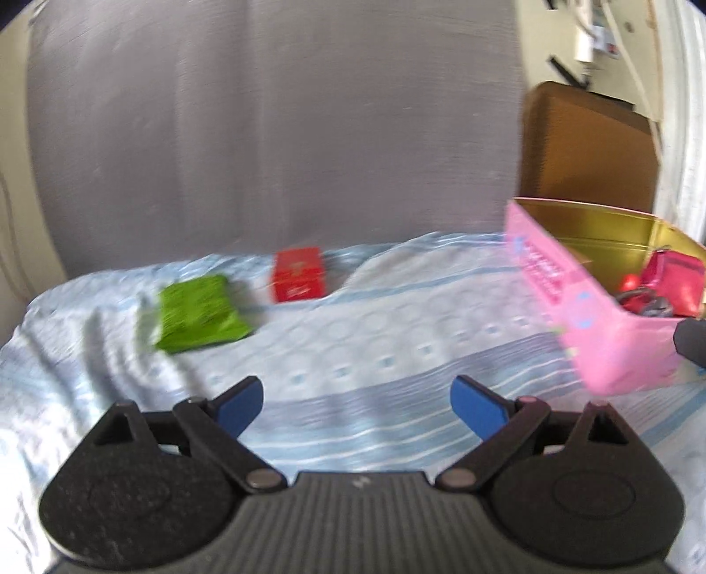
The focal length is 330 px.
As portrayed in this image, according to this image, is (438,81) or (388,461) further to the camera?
(438,81)

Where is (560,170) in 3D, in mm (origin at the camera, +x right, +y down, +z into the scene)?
(281, -187, 376)

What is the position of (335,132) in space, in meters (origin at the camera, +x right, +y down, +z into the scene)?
(-0.032, -0.202, 0.353)

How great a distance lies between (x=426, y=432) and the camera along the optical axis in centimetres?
17.8

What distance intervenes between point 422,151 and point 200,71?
0.296m

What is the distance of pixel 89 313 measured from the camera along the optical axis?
299mm

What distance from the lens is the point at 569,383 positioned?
19.5 centimetres

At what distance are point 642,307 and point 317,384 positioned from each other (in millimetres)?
278

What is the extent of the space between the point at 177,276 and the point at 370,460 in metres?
0.338

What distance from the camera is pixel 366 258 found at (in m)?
0.384

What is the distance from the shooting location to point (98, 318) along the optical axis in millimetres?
295

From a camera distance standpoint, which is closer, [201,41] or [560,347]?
[560,347]

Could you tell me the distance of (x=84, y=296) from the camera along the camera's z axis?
0.338 m

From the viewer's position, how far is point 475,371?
218mm

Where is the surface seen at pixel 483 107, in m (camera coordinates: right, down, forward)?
(0.155, -0.249, 0.346)

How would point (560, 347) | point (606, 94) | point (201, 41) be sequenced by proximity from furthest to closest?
point (606, 94), point (201, 41), point (560, 347)

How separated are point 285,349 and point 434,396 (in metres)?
0.120

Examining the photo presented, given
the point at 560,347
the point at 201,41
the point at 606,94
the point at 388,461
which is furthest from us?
the point at 606,94

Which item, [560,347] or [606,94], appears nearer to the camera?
[560,347]

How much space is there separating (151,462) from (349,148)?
382mm

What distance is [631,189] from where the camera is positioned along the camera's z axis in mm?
393

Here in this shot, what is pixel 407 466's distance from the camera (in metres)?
0.160

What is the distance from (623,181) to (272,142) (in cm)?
54.0
